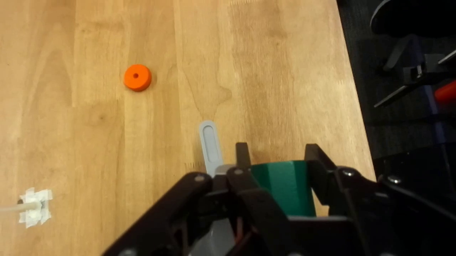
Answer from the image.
Measured from the camera, the farther of the orange disc and the green block is the orange disc.
The width of the orange disc is 39 millimetres.
Going straight from the orange disc located at (138, 77) to the green block located at (285, 185) covers 279 millimetres.
